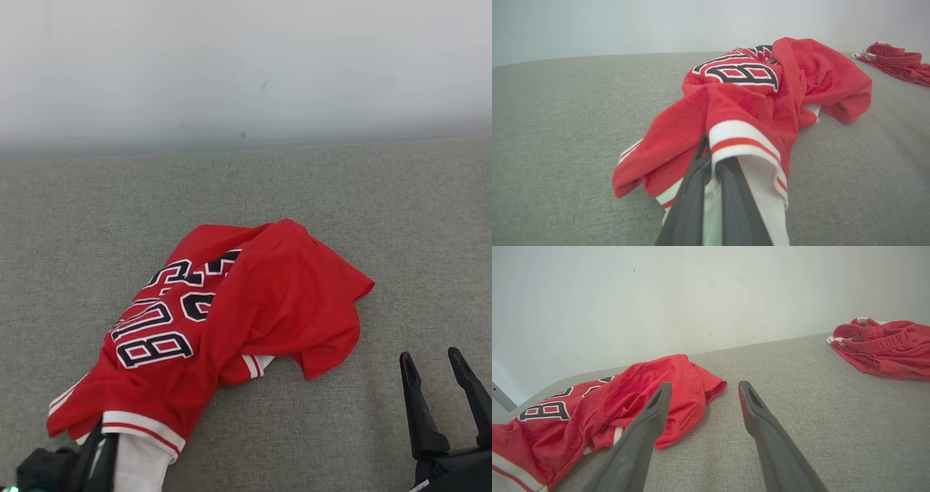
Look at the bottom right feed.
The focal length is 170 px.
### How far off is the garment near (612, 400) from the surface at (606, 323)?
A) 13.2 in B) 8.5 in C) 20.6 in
C

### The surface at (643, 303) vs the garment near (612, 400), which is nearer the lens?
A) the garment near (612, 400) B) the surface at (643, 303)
A

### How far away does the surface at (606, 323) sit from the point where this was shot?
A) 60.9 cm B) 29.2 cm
A

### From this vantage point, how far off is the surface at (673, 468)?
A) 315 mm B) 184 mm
B

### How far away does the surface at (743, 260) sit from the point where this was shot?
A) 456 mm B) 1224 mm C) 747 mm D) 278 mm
A

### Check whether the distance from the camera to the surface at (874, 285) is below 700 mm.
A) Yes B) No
A

